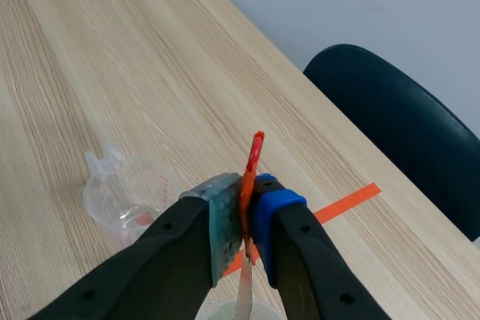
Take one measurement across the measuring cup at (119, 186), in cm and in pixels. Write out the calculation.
True size ≈ 8.3 cm
Opposite edges: (91, 215), (149, 158)
Size in pixels = √((149 − 91)² + (215 − 158)²) = 81 px
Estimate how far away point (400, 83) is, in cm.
61.1
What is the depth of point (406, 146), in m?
0.60
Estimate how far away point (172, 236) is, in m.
0.08
